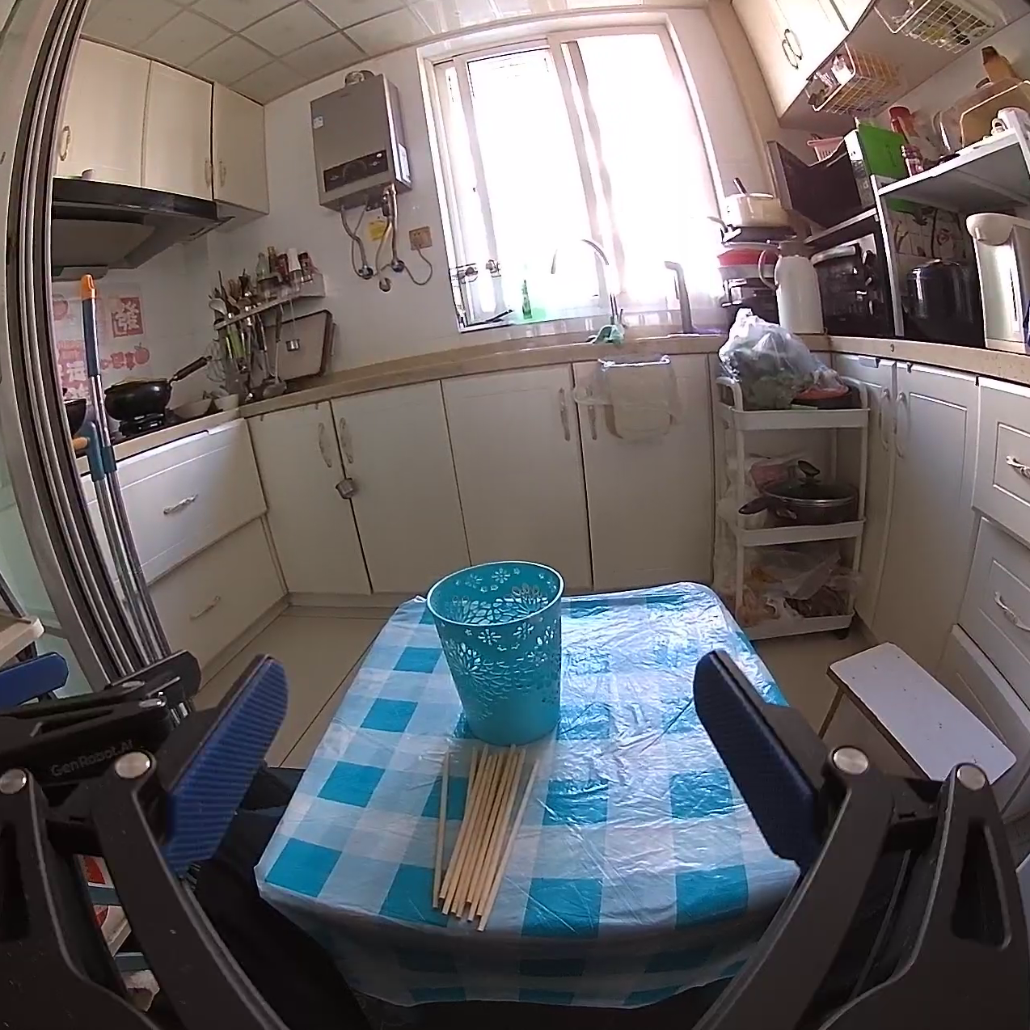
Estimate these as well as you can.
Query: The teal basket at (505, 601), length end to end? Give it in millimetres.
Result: 192 millimetres
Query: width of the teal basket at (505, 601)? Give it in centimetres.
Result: 10.8 centimetres
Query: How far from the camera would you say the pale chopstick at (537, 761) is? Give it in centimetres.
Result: 44.5 centimetres
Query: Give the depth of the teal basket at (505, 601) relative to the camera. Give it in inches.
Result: 21.0 inches
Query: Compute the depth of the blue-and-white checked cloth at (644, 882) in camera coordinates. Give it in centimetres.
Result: 28.7 centimetres
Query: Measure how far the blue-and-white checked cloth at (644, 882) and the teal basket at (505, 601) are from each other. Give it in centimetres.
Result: 32.4 centimetres
